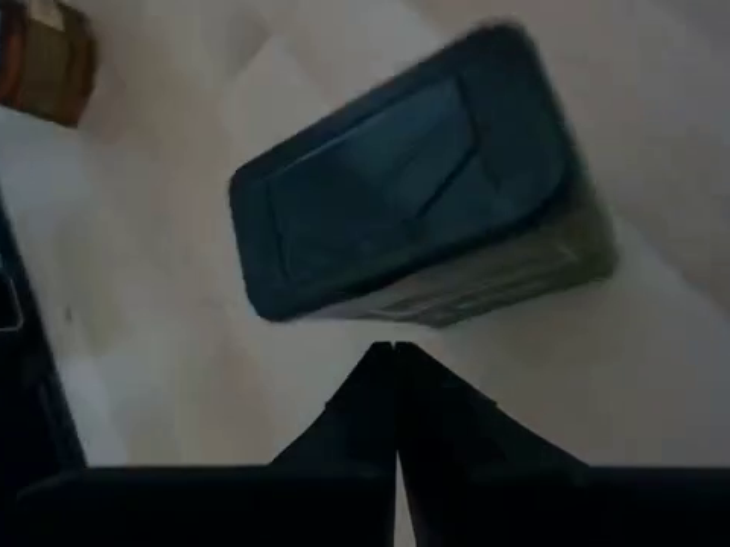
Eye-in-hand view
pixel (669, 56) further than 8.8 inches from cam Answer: nope
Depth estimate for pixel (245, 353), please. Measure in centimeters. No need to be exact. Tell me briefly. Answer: From the lens, pixel (245, 353) is about 19 centimeters away.
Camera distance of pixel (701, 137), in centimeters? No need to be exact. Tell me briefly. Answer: Measured from the camera, pixel (701, 137) is 13 centimeters away.
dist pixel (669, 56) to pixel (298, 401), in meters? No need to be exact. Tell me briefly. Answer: The 3D distance between pixel (669, 56) and pixel (298, 401) comes to 0.15 meters.
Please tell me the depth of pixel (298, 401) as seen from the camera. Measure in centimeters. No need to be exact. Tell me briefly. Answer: In this image, the depth of pixel (298, 401) is roughly 18 centimeters.
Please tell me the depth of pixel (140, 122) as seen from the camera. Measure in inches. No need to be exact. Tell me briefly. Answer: The camera sees pixel (140, 122) at a depth of 10 inches.
